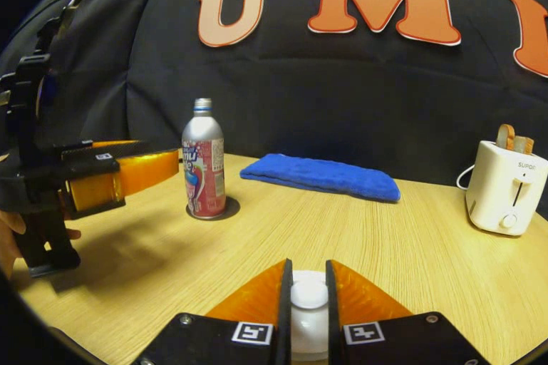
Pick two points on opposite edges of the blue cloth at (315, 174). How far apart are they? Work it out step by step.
True span ≈ 34.5 cm
Opposite edges: (251, 164), (397, 187)
Span in the image = √((397 - 251)² + (187 - 164)²) = 148 px
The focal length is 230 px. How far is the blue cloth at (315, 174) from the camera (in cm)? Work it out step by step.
Depth = focal length · true span / span in the image = 230 · 34.5 / 148 = 53.6 cm
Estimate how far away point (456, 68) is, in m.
0.384
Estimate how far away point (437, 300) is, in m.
0.176
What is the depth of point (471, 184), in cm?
41.8
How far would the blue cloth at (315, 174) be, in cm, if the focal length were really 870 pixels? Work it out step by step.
Depth = focal length · true span / span in the image = 870 · 34.5 / 148 = 202.8 cm
